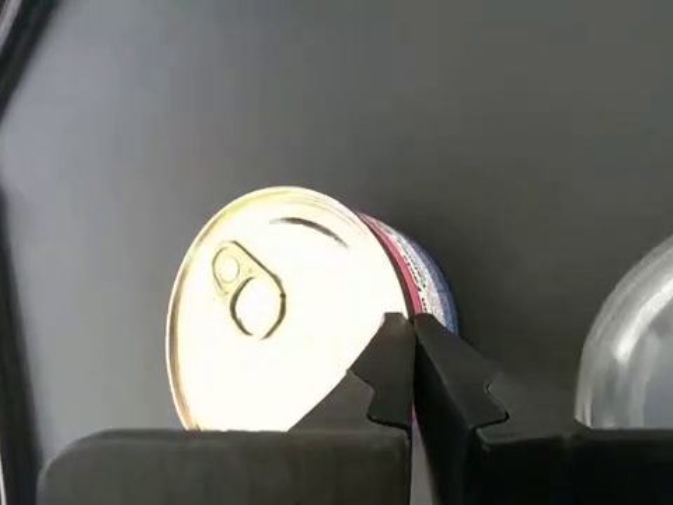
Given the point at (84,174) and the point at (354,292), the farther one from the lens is the point at (84,174).
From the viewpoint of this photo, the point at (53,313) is 32.7 cm away.
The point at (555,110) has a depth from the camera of 12.2 cm.
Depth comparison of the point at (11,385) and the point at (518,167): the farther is the point at (11,385).
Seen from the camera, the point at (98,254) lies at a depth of 28.9 cm.
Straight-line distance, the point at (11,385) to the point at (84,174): 18.0 cm.
